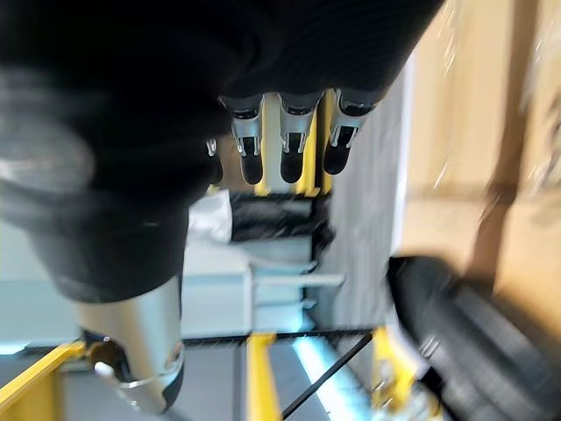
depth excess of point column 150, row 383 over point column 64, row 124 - 3 in.
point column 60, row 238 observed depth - 3 in.
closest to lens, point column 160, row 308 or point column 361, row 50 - Point column 361, row 50.
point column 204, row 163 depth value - 3 in.
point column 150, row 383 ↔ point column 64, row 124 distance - 5 in.
